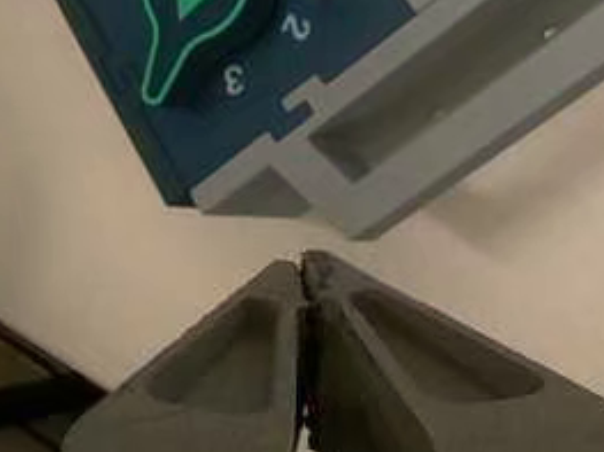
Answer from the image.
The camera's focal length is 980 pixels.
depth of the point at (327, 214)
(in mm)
I'd estimate 315 millimetres.

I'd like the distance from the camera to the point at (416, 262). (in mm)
The camera is 391 millimetres from the point at (416, 262).

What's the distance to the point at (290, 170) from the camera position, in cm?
32.2 centimetres from the camera.

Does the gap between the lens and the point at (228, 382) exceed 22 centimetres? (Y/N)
N

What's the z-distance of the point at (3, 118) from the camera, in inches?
It's about 19.0 inches away.

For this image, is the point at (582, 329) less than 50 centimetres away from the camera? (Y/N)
Y

